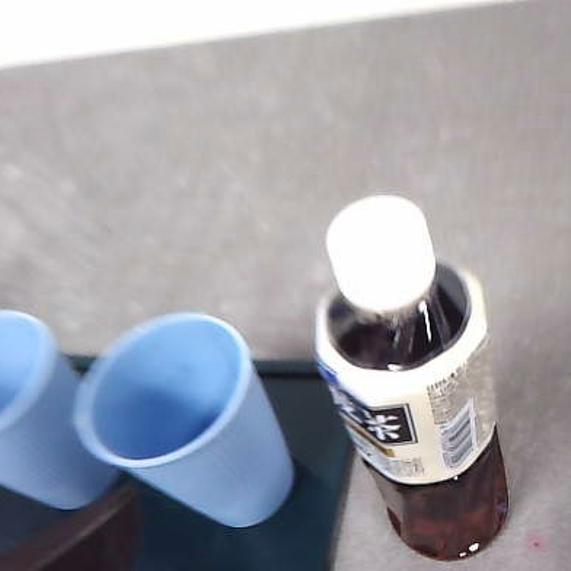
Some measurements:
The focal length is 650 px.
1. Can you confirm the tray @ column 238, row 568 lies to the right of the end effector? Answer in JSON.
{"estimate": false}
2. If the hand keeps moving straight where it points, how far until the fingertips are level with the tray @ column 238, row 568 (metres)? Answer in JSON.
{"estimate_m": 0.184}
